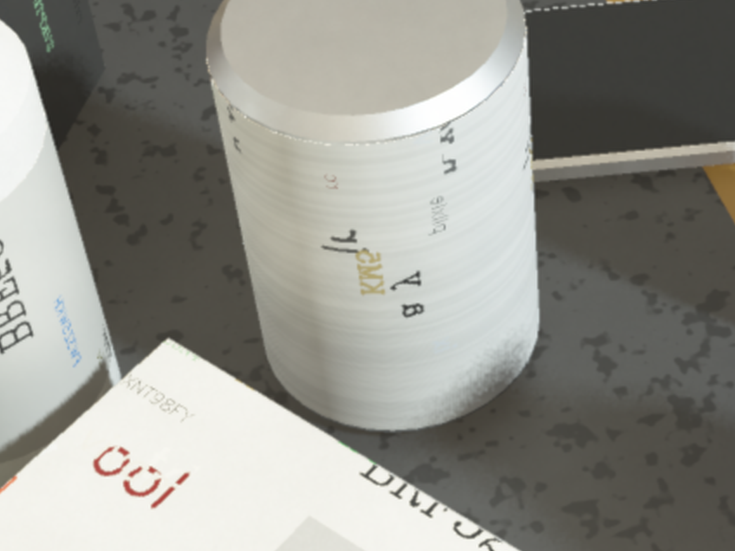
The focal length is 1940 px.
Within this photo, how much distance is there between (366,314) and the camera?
46.5cm

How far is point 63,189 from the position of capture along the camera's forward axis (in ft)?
1.53

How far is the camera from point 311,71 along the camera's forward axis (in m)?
0.43

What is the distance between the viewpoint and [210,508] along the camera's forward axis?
442 millimetres

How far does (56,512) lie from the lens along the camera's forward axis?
1.462 ft

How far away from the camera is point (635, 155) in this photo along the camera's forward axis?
554 mm

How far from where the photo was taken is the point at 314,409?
50.3 centimetres

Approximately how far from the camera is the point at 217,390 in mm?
466

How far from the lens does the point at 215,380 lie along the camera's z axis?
1.536 feet
